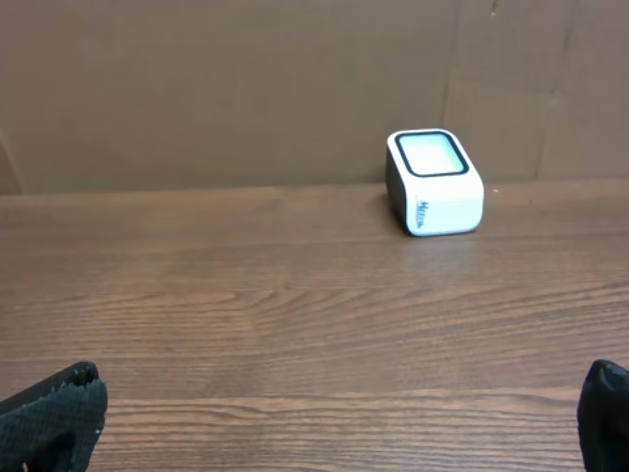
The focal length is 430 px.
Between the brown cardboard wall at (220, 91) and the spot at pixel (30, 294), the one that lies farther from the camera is the brown cardboard wall at (220, 91).
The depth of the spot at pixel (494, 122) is 59 centimetres.
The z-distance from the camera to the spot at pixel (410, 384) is 30 centimetres.
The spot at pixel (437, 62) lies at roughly 55 centimetres from the camera.
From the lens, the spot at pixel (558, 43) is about 54 centimetres away.
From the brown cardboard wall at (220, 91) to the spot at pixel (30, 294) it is 35 centimetres.
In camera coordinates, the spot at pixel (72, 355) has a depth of 34 centimetres.
